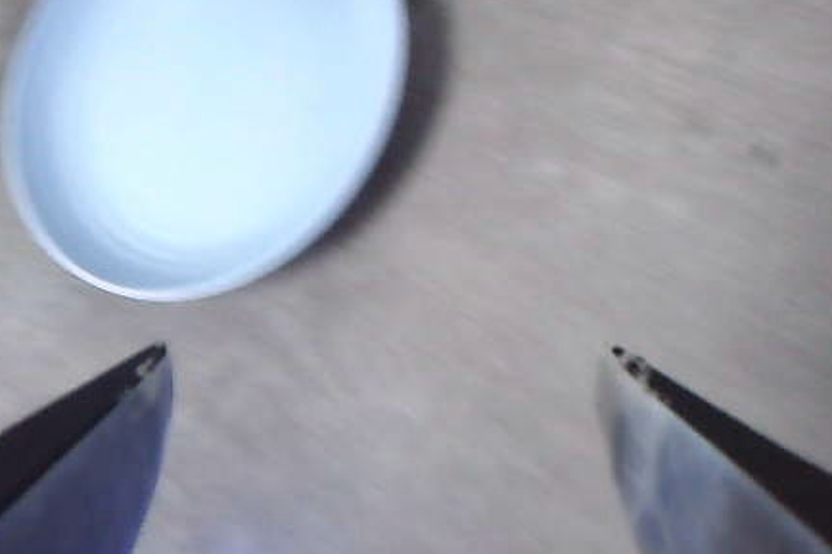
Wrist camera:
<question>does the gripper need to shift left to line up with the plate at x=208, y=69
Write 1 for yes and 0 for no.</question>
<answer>1</answer>
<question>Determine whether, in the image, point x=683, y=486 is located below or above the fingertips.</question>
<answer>Below.</answer>
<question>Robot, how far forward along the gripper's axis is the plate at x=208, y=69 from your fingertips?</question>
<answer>About 28.3 cm.</answer>
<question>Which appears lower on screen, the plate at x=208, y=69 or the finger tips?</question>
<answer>The finger tips.</answer>
